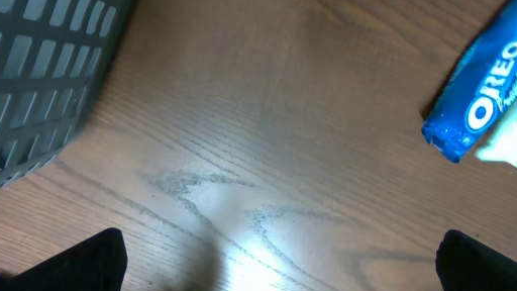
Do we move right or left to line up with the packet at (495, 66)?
Right.
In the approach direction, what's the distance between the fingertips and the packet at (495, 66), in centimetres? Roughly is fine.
22 centimetres.
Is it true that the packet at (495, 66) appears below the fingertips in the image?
No.
